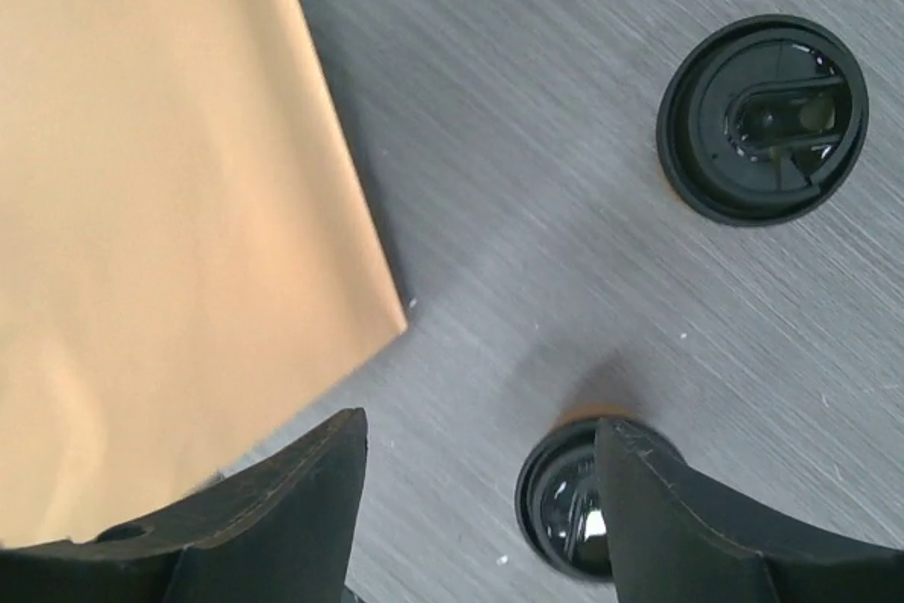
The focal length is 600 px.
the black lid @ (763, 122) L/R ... right
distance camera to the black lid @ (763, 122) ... 0.251 m
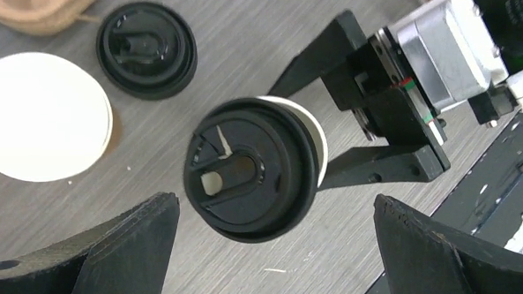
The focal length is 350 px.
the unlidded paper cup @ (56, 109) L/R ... left
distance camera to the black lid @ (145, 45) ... 0.313 m
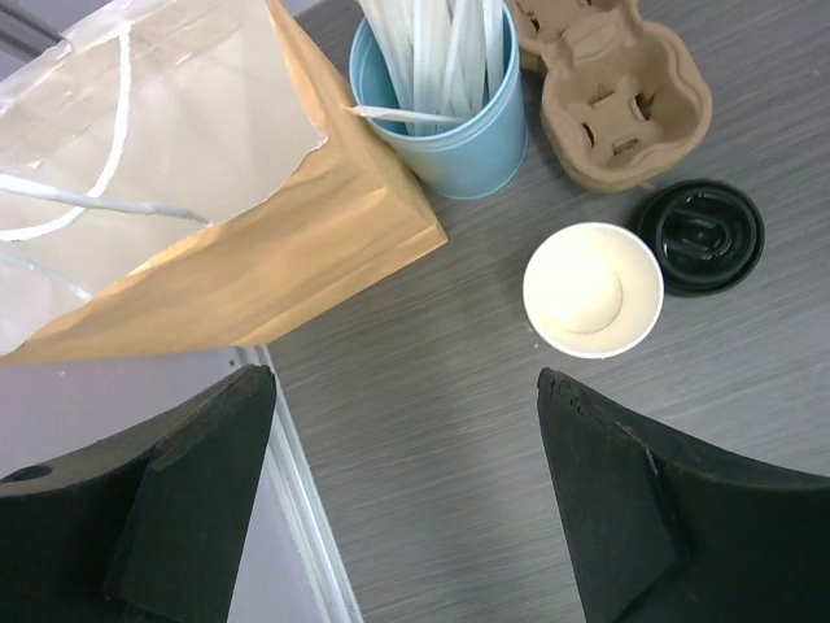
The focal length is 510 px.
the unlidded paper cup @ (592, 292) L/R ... right
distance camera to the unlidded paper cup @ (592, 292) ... 0.347 m
